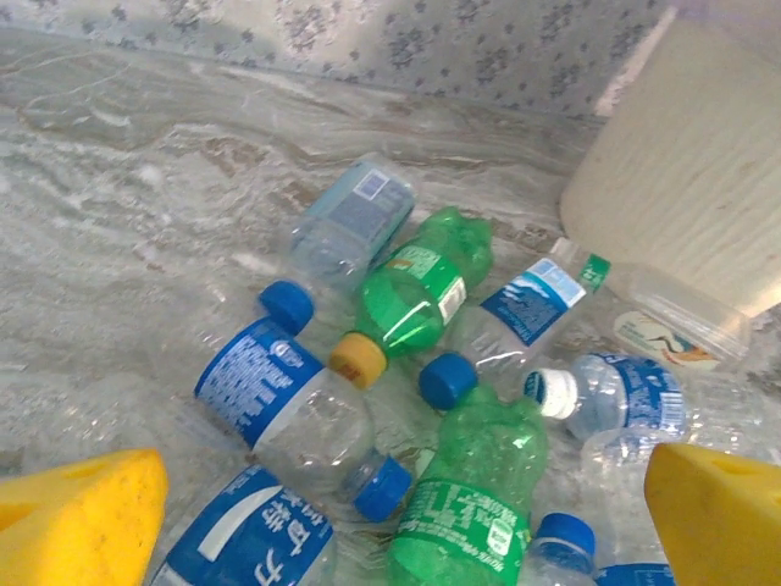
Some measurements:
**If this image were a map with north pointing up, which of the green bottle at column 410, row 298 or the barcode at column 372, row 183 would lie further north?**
the barcode

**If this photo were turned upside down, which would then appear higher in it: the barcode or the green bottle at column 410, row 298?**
the green bottle

